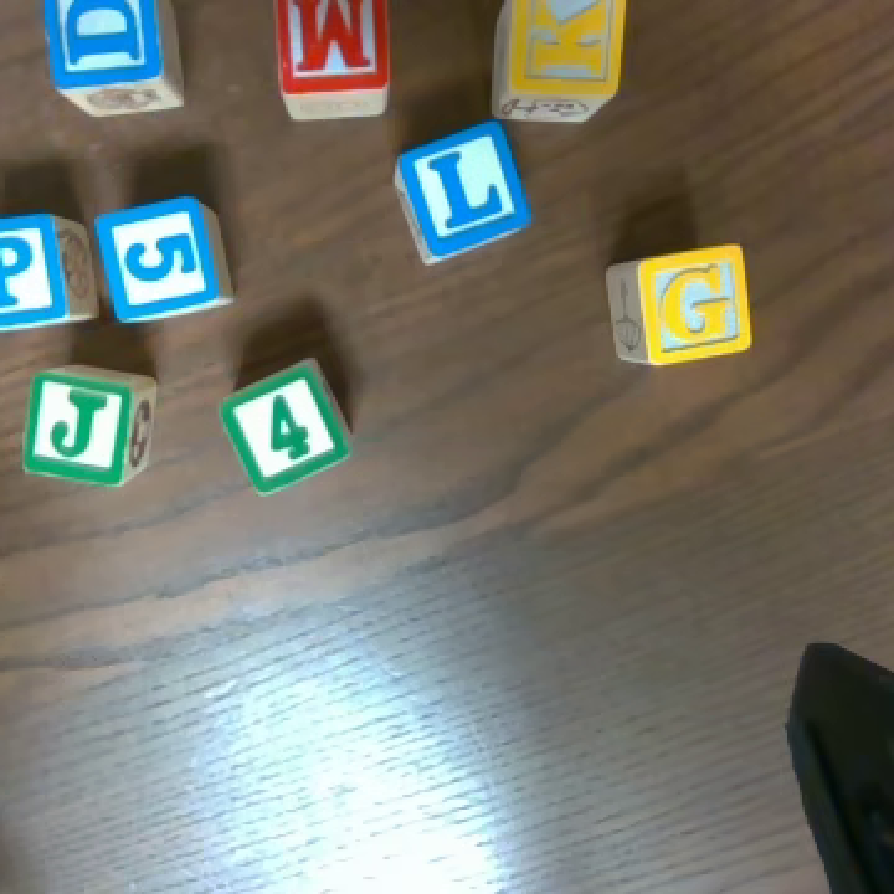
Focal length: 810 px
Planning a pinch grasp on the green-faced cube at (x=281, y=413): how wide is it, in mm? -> 32
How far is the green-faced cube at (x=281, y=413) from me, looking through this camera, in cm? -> 23
